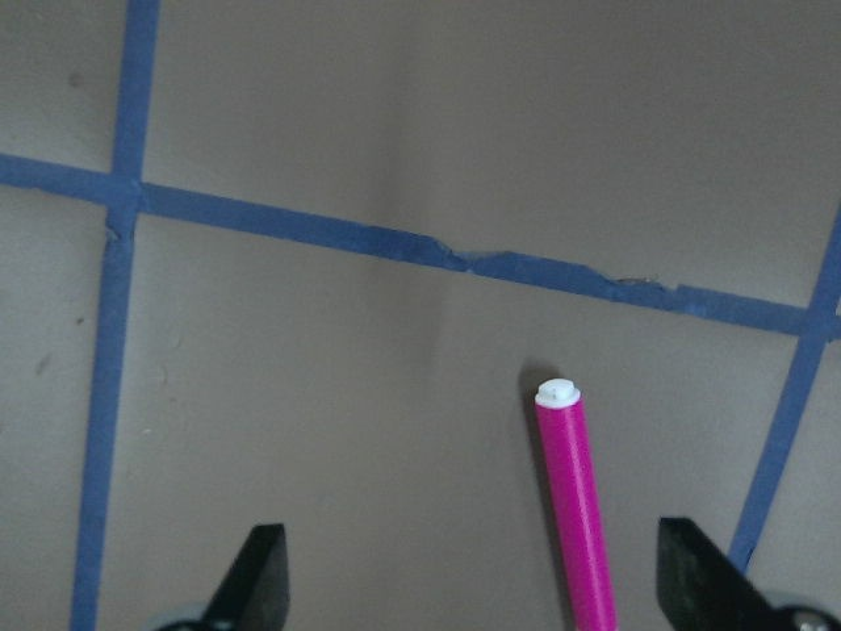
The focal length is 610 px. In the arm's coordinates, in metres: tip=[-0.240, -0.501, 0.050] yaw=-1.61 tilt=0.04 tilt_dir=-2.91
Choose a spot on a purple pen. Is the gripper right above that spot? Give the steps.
Purple pen: at (559, 404)
Where the gripper would land: (454, 452)
Offset right in the picture ≈ 0.034 m
Offset up in the picture ≈ 0.021 m
Picture right, in the arm's axes = (cos(yaw), sin(yaw)) = (cos(-1.61), sin(-1.61)) = (-0.039, -0.999)
Picture up, in the arm's axes = (-sin(yaw), cos(yaw)) = (0.999, -0.039)
Move = offset right × picture right + offset up × picture up = 0.034 × (-0.039, -0.999) + 0.021 × (0.999, -0.039) = (0.020, -0.035) m
Goal = tip + move = (-0.240, -0.501) + (0.020, -0.035) = (-0.220, -0.536) m
Distance to move = √(0.020² + (-0.035)²) = 0.040 m
Lined up (within 0.02 m)? 0.040 ≥ 0.02, so no
